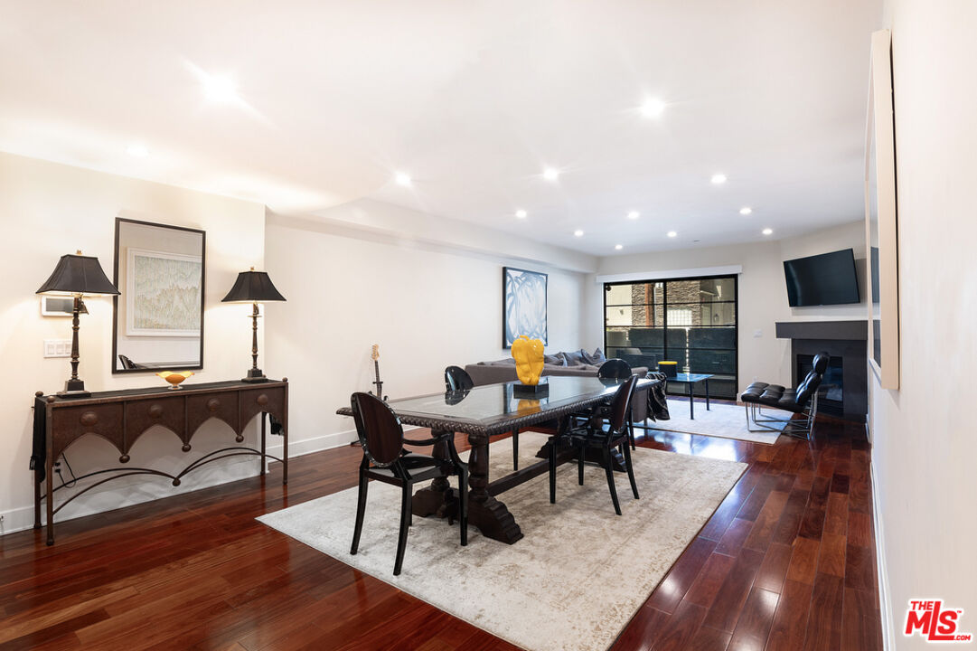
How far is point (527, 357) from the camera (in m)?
3.668
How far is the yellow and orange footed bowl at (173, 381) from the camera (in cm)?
360.0
